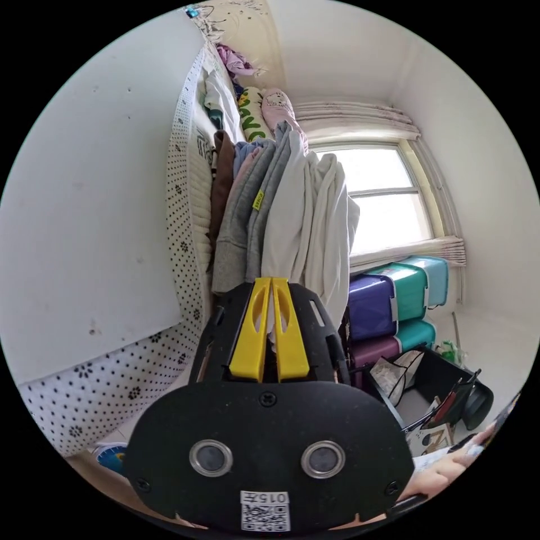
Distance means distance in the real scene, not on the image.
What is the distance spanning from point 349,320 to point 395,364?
0.445 metres

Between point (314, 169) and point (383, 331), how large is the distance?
1101mm

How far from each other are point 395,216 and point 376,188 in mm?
451

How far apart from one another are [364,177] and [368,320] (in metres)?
1.819

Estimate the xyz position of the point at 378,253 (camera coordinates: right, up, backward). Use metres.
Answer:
(0.993, 0.204, -1.292)

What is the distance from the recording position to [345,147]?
5.260ft

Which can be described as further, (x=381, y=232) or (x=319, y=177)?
(x=381, y=232)

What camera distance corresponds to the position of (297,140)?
0.729 ft

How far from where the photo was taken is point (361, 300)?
2.990ft

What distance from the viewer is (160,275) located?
12.8 centimetres

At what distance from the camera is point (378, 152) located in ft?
5.134

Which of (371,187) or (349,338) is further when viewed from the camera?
(371,187)

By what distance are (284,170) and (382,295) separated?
1005mm

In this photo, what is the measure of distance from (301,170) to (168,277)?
0.831 ft

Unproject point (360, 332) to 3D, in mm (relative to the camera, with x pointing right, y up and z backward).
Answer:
(579, -380, -909)

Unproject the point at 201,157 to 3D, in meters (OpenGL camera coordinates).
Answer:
(-0.123, 0.201, -0.210)

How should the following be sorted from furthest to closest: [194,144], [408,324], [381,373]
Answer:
[408,324]
[381,373]
[194,144]

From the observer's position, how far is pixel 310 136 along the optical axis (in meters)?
1.409

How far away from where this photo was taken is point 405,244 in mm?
1278

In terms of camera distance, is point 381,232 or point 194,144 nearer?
point 194,144

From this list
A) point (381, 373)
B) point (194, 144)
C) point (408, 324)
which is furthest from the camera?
point (408, 324)

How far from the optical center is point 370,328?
0.902 meters

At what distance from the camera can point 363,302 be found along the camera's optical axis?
0.909 m
